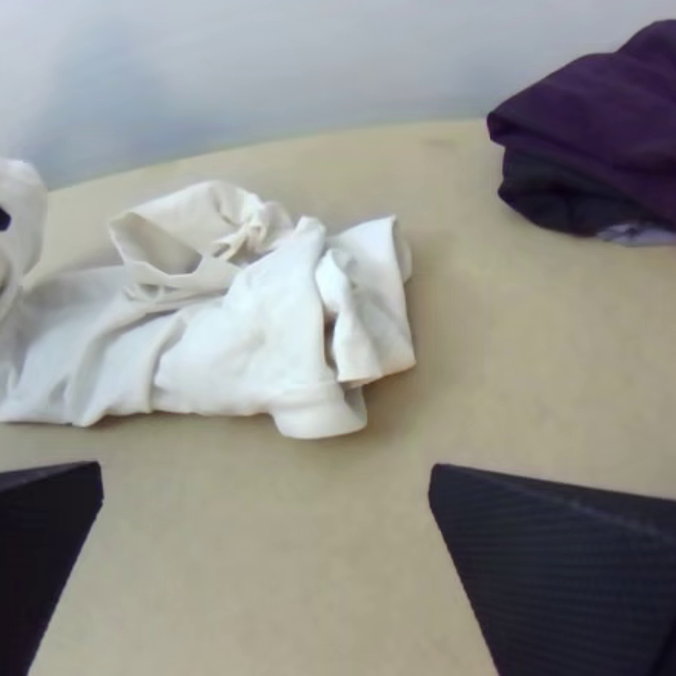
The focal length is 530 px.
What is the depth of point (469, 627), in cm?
22.7
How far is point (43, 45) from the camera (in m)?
0.589
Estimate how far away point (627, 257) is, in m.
0.318
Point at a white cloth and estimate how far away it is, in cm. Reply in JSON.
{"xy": [240, 320], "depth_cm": 30.7}
